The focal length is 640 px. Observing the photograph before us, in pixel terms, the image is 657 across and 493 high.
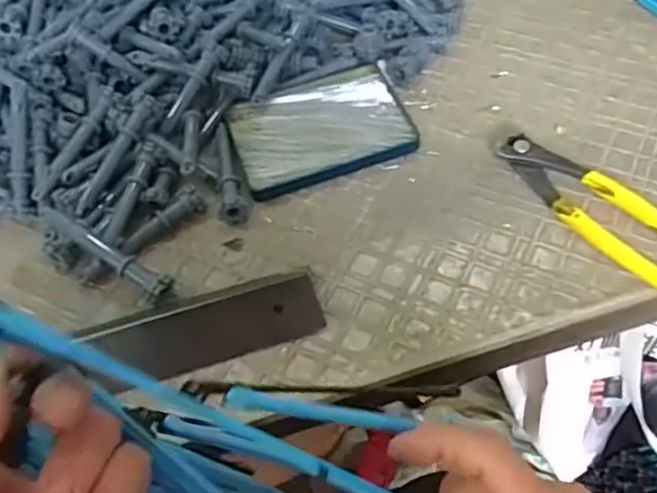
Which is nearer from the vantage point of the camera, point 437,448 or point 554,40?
point 437,448

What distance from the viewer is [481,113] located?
479 mm

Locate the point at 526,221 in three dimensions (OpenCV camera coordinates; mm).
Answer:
(129, -16, 414)

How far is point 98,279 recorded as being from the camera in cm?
42.6

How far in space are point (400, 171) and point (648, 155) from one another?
0.172 meters

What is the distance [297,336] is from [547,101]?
0.264m

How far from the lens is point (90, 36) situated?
1.586ft

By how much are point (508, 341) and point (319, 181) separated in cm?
17.4

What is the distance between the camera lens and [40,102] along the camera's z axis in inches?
19.12

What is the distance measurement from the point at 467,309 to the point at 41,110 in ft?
1.087

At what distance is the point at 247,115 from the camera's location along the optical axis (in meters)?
0.496

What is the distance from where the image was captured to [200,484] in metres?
0.301

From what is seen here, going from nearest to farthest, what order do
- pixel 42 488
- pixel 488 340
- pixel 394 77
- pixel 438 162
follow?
pixel 42 488 < pixel 488 340 < pixel 438 162 < pixel 394 77

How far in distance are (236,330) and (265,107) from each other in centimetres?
19.7

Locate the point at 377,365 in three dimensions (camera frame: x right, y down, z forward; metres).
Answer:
(0.029, 0.068, 0.370)

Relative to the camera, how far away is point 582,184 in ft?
1.378

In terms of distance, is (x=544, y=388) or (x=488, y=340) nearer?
(x=488, y=340)

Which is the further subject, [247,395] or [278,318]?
[278,318]

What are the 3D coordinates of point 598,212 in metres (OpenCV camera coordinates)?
(0.178, -0.022, 0.414)

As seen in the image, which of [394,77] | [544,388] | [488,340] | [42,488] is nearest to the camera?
[42,488]

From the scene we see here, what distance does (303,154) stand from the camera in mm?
473

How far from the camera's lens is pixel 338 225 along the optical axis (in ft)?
1.421

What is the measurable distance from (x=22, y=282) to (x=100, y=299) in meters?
0.059
